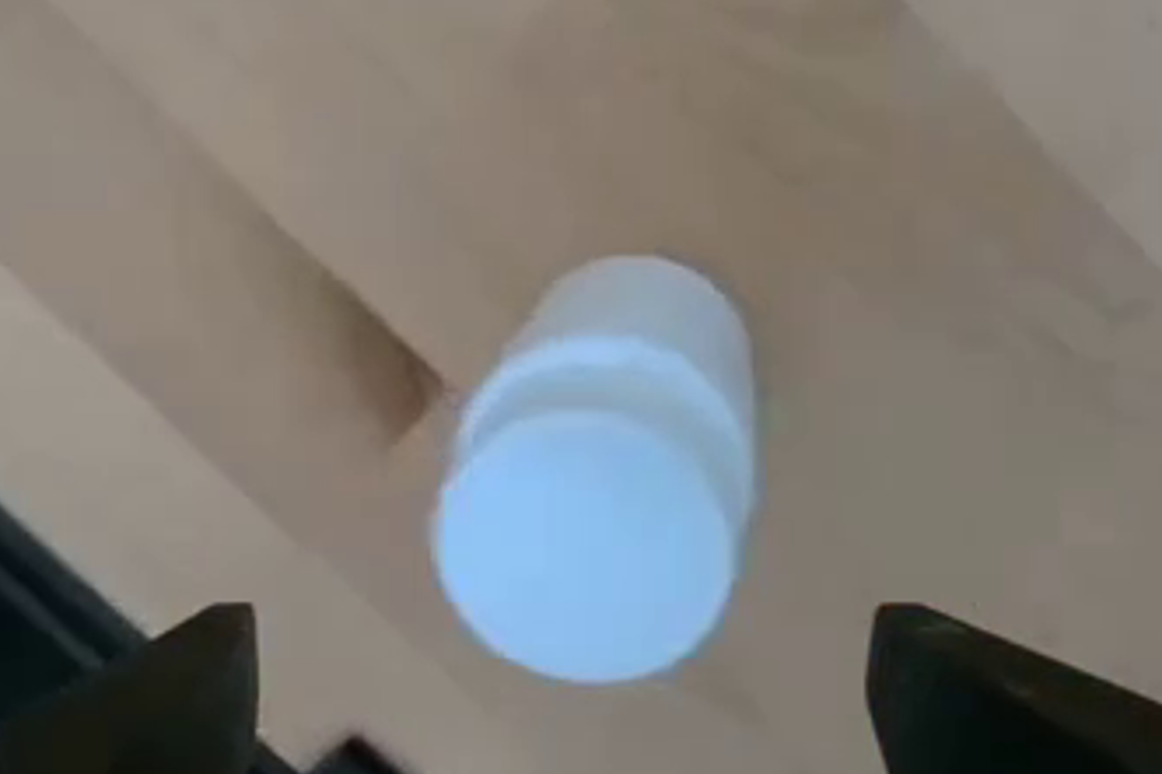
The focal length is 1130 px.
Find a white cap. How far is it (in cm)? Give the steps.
Pixel: (596, 499)
Edge pixels: (460, 436), (750, 499)
Apparent size = sqrt((750 - 460)^2 + (499 - 436)^2) = 297 px
True size: about 3.7 cm
Distance = focal length * true size / apparent size = 1130 * 3.7 / 297 = 14.1 cm
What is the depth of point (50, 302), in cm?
22.4
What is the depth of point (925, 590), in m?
0.20
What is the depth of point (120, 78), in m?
0.20
